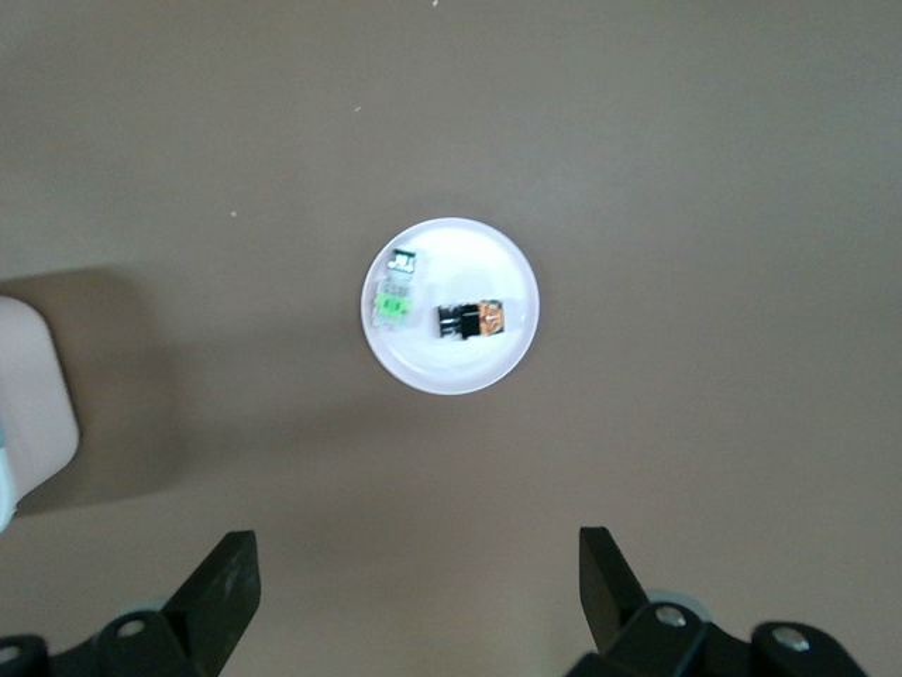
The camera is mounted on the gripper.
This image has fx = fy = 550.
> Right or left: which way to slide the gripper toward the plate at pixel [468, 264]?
right
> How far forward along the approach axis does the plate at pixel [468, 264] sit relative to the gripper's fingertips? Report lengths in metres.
0.426 m
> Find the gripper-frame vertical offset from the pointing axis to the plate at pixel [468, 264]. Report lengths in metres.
up by 0.091 m
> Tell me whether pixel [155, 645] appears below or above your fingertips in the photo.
below
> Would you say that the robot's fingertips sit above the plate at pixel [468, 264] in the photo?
no
